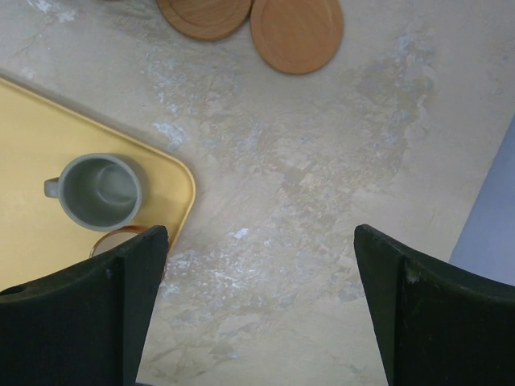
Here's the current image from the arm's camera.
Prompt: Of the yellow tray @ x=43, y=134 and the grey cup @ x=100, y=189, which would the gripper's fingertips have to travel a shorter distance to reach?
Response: grey cup

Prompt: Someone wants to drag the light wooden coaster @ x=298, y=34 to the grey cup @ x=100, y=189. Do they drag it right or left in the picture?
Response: left

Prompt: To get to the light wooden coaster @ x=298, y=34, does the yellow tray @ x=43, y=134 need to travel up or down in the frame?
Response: up

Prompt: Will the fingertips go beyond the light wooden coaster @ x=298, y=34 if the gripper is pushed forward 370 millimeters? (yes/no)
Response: Yes

